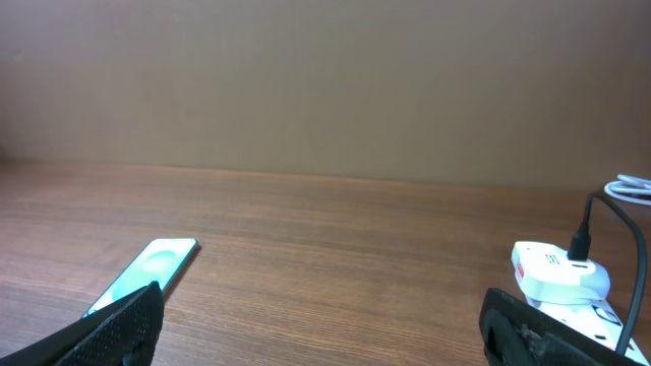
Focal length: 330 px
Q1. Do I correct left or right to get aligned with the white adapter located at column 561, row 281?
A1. My answer: right.

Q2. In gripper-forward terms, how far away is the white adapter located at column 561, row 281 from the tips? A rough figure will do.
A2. 6 inches forward.

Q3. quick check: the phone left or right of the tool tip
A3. Left!

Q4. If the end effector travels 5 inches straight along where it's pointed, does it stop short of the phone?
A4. Yes.

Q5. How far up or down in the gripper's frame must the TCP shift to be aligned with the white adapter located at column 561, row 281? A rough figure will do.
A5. It's 5 inches down.

